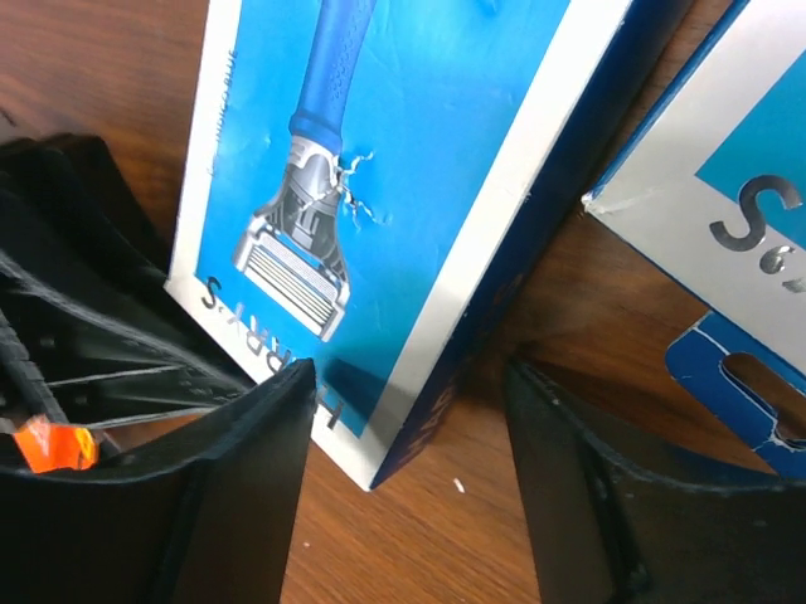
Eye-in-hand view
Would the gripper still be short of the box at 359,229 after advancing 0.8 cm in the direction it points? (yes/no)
Yes.

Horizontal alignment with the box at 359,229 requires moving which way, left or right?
Left!

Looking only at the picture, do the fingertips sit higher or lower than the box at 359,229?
Lower.

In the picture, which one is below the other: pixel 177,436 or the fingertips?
Pixel 177,436.

